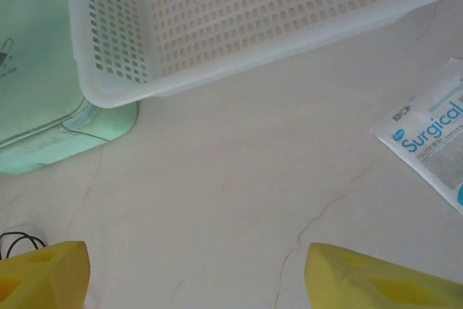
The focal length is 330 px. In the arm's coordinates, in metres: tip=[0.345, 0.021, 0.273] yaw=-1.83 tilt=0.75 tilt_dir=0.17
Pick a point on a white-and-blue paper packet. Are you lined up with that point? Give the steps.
White-and-blue paper packet: at (429, 133)
Going straight down, the gripper lands at: (288, 223)
Error right in the image ~ 0.127 m
Error up in the image ~ 0.081 m
Image right, in the arm's axes = (cos(yaw), sin(yaw)) = (cos(-1.83), sin(-1.83)) = (-0.256, -0.967)
Image up, in the arm's axes = (-sin(yaw), cos(yaw)) = (0.967, -0.256)
Move = error right * image right + error up * image up = 0.127 * (-0.256, -0.967) + 0.081 * (0.967, -0.256) = (0.046, -0.144) m
New position = tip + move = (0.345, 0.021) + (0.046, -0.144) = (0.391, -0.123) m
Length of the move = sqrt(0.046**2 + (-0.144)**2) = 0.151 m
Lined up (within 0.02 m)? 0.151 >= 0.02, so no
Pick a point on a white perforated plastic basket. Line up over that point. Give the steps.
White perforated plastic basket: at (119, 23)
Going straight down, the gripper lands at: (288, 223)
Error right in the image ~ -0.174 m
Error up in the image ~ 0.223 m
Image right, in the arm's axes = (cos(yaw), sin(yaw)) = (cos(-1.83), sin(-1.83)) = (-0.256, -0.967)
Image up, in the arm's axes = (-sin(yaw), cos(yaw)) = (0.967, -0.256)
Move = error right * image right + error up * image up = -0.174 * (-0.256, -0.967) + 0.223 * (0.967, -0.256) = (0.260, 0.111) m
New position = tip + move = (0.345, 0.021) + (0.260, 0.111) = (0.605, 0.132) m
Length of the move = sqrt(0.260**2 + 0.111**2) = 0.283 m
Lined up before the move (within 0.02 m)? 0.283 >= 0.02, so no
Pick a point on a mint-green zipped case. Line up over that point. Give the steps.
Mint-green zipped case: at (2, 98)
Going straight down, the gripper lands at: (288, 223)
Error right in the image ~ -0.308 m
Error up in the image ~ 0.137 m
Image right, in the arm's axes = (cos(yaw), sin(yaw)) = (cos(-1.83), sin(-1.83)) = (-0.256, -0.967)
Image up, in the arm's axes = (-sin(yaw), cos(yaw)) = (0.967, -0.256)
Move = error right * image right + error up * image up = -0.308 * (-0.256, -0.967) + 0.137 * (0.967, -0.256) = (0.211, 0.263) m
New position = tip + move = (0.345, 0.021) + (0.211, 0.263) = (0.556, 0.284) m
Length of the move = sqrt(0.211**2 + 0.263**2) = 0.337 m
Lined up before the move (within 0.02 m)? 0.337 >= 0.02, so no
